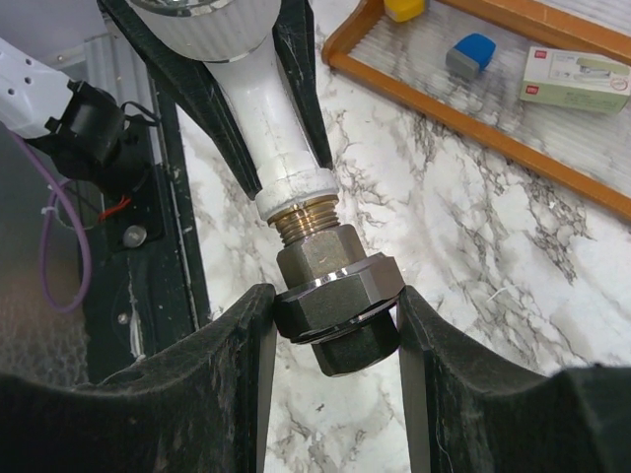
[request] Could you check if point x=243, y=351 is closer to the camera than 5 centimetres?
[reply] No
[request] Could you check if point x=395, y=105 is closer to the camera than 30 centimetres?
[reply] No
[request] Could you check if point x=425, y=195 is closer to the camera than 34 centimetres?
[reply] No
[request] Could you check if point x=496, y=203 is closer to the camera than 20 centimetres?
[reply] No
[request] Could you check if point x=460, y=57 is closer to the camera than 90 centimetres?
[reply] Yes
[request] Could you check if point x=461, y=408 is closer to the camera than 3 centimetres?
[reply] No
